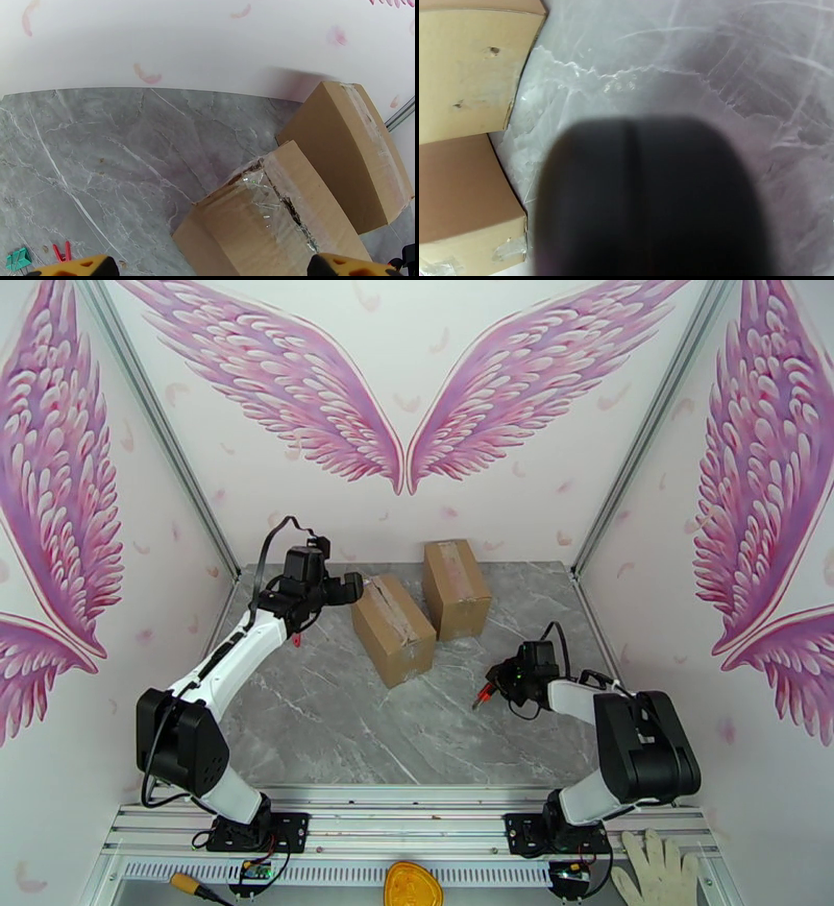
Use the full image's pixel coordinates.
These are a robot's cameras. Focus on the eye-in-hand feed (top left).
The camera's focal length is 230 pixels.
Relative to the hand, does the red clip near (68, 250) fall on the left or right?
left
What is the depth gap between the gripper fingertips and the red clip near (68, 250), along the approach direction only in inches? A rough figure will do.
around 4 in
